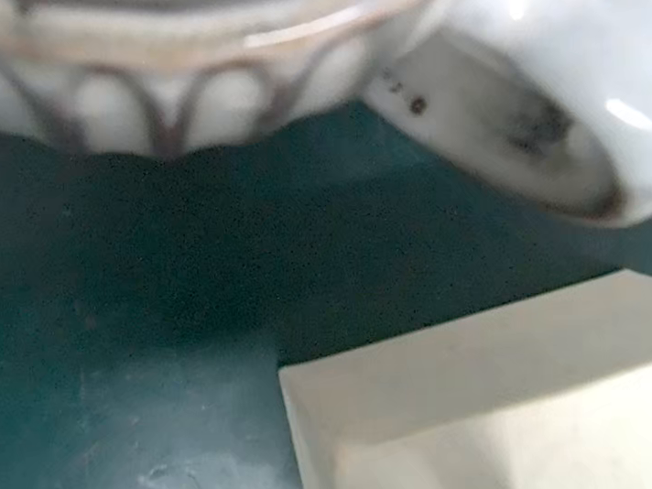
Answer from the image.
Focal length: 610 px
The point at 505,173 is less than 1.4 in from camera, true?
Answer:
No
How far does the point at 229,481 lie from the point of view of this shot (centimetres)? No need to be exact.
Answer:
13 cm
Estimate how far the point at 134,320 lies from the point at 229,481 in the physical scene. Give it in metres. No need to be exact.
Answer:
0.04 m
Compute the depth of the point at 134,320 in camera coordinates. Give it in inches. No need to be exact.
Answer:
5 in
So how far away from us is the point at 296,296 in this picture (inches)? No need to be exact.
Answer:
5 in
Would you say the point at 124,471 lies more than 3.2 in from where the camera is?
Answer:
Yes
